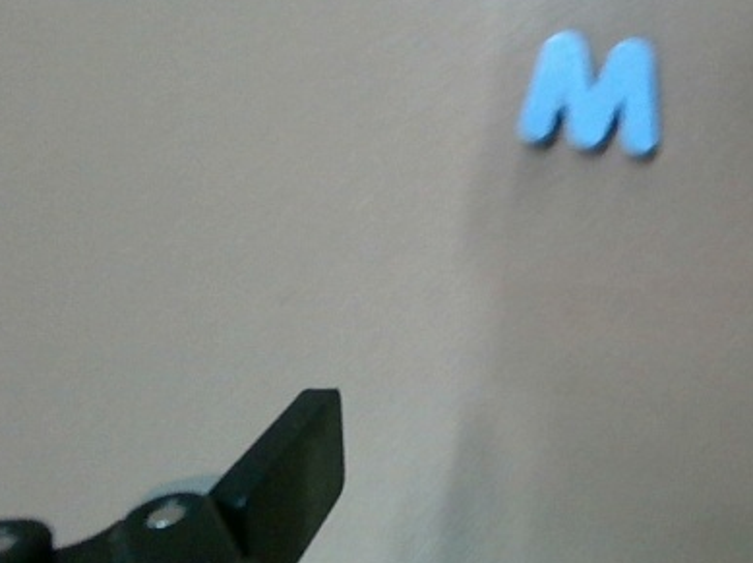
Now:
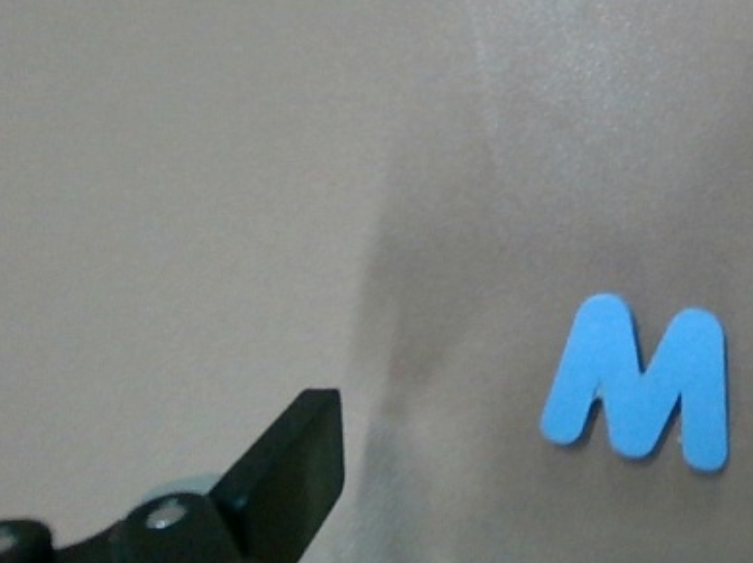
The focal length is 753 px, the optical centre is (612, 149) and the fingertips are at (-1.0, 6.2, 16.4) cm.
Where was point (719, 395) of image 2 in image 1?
[650, 98]
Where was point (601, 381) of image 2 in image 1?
[563, 93]
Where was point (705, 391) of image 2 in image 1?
[640, 95]
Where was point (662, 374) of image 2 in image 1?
[609, 86]
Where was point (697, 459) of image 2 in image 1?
[635, 144]
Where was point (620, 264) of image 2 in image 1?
[577, 9]
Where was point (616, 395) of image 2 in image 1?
[574, 102]
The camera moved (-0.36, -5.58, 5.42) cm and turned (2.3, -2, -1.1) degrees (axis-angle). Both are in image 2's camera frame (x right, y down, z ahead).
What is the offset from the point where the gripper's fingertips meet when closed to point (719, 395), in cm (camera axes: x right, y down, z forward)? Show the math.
Same point in image 1: (650, 98)
Lens distortion: small
Corrected for the turn = (650, 98) rotated by (-2.3, 2, 1.1) degrees = (677, 129)
Parallax in y = 129 - 395 = -266 px
Pixels from centre = 129 - 149 = -20 px
Depth = (focal length * move down - pixels from centre * move ahead) / parallax = (753 * (-5.58) - (-20) * 5.42) / (-266) = (-4201.74 - (-108.4)) / (-266) = -4093.34 / (-266) = 15.4 cm
Right of the camera = (x - centre x) * depth / focal length = (719 - 612) * 15.4 / 753 = 2.2 cm
Down from the camera = (y - centre y) * depth / focal length = (395 - 149) * 15.4 / 753 = 5.0 cm
From the fingertips = (right, down, depth) - fingertips = (2.2, 5.0, 15.4) - (-1.0, 6.2, 16.4) = (3.2, -1.2, -1.0) cm
Would the fingertips close on that exact spot? maybe
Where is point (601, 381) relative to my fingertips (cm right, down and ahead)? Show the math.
Same point in image 1: (563, 93)
Lens distortion: small
Corrected for the turn = (563, 93) rotated by (-2.3, 2, 1.1) degrees = (590, 123)
Parallax in y = 123 - 381 = -258 px
Pixels from centre = 123 - 149 = -26 px
Depth = (focal length * move down - pixels from centre * move ahead) / parallax = (753 * (-5.58) - (-26) * 5.42) / (-258) = (-4201.74 - (-140.92)) / (-258) = -4060.82 / (-258) = 15.7 cm
Right of the camera = (x - centre x) * depth / focal length = (601 - 612) * 15.7 / 753 = -0.2 cm
Down from the camera = (y - centre y) * depth / focal length = (381 - 149) * 15.7 / 753 = 4.8 cm
From the fingertips = (right, down, depth) - fingertips = (-0.2, 4.8, 15.7) - (-1.0, 6.2, 16.4) = (0.8, -1.4, -0.7) cm
Would the fingertips close on that exact spot? maybe
